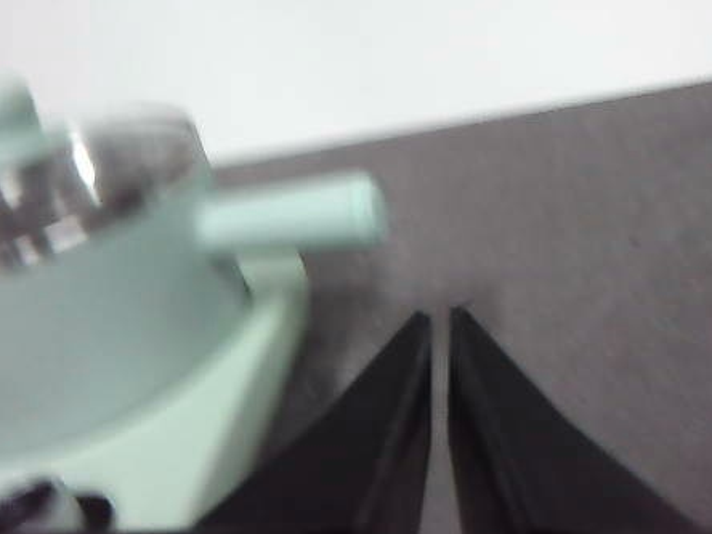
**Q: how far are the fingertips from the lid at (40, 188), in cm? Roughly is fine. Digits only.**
25

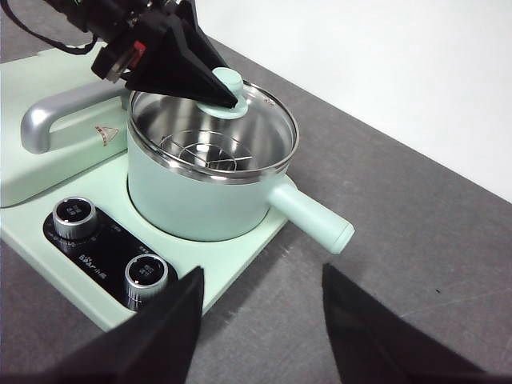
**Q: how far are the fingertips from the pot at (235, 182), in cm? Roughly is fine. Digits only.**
17

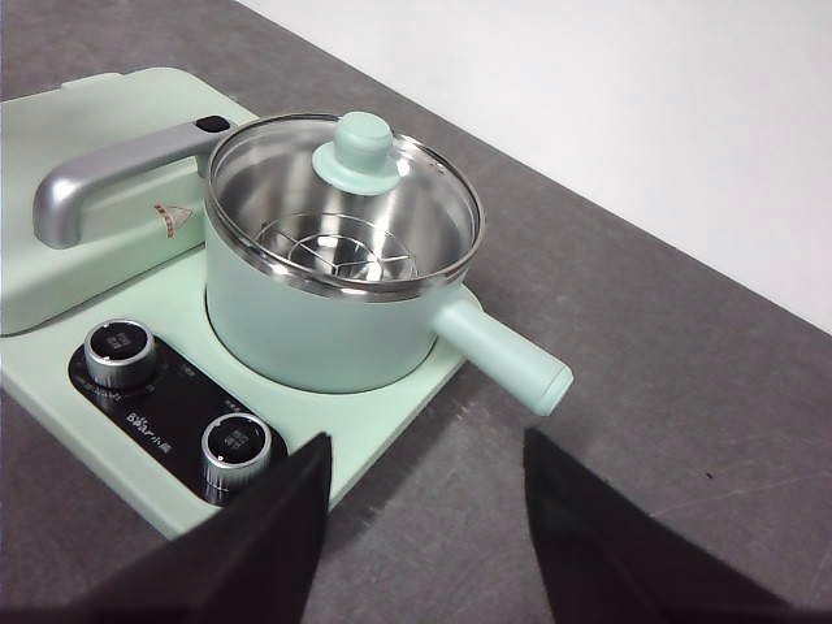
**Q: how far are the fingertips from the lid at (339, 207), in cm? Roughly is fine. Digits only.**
28

